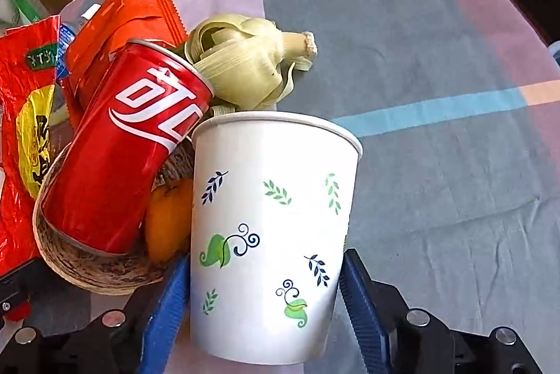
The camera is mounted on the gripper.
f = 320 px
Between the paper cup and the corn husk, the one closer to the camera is the paper cup.
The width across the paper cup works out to 5 centimetres.
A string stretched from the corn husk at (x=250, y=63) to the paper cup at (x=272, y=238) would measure 9 centimetres.
